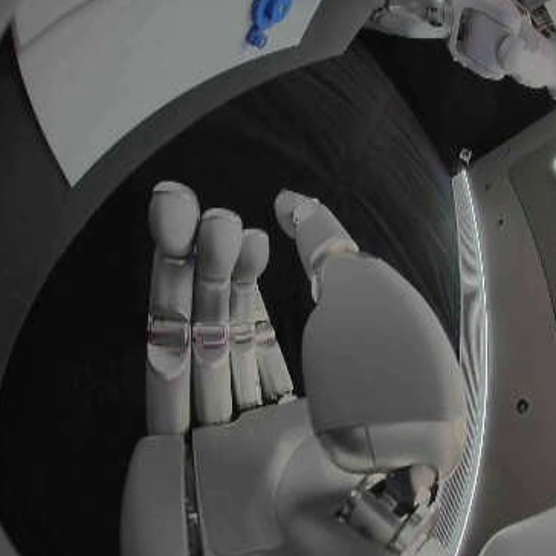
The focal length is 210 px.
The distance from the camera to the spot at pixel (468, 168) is 2030 mm.
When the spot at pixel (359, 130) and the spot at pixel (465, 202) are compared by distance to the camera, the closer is the spot at pixel (359, 130).
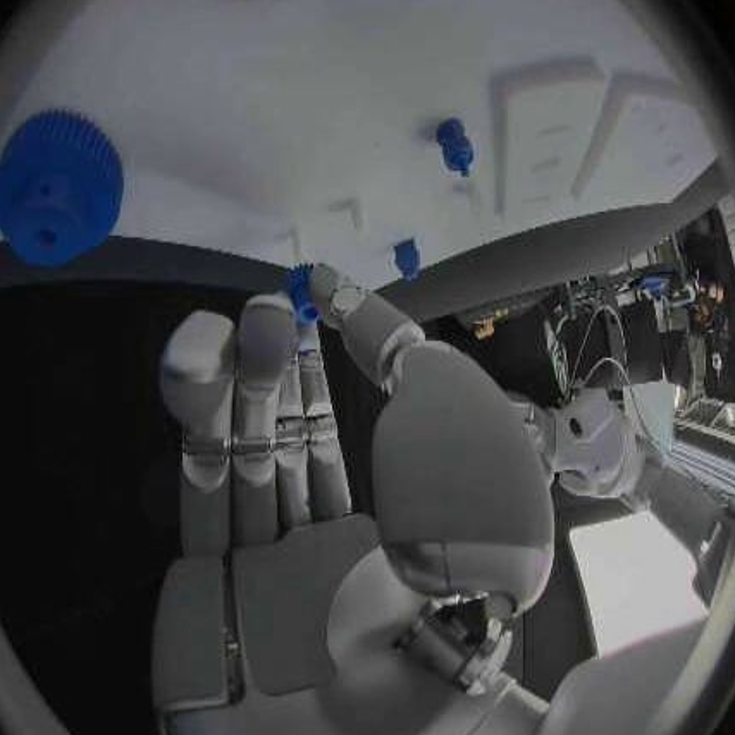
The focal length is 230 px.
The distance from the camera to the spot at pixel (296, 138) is 76 mm.
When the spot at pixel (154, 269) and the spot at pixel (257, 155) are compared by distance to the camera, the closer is the spot at pixel (257, 155).
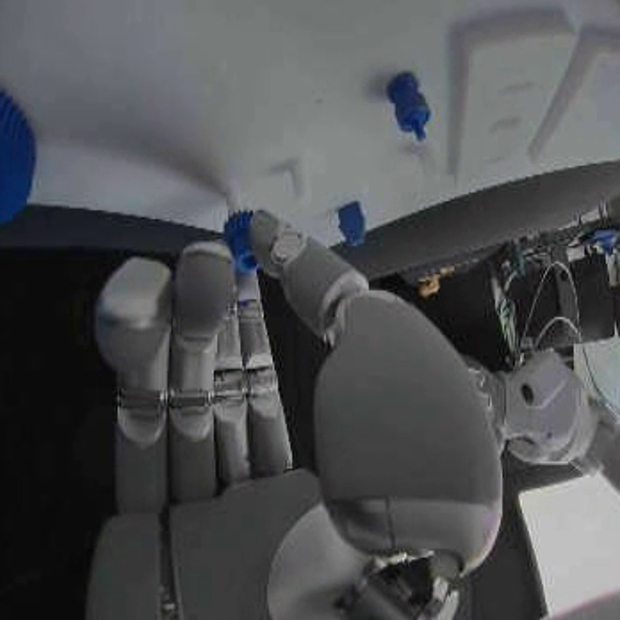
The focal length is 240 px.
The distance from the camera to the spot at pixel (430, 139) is 118 mm.
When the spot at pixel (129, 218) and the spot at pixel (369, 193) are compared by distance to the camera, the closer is the spot at pixel (129, 218).
